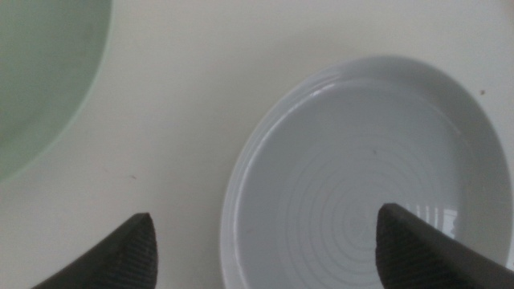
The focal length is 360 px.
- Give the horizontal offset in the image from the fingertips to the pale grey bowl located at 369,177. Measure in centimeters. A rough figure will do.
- 6cm to the right.
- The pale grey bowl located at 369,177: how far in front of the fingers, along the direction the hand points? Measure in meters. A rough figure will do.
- 0.09m.
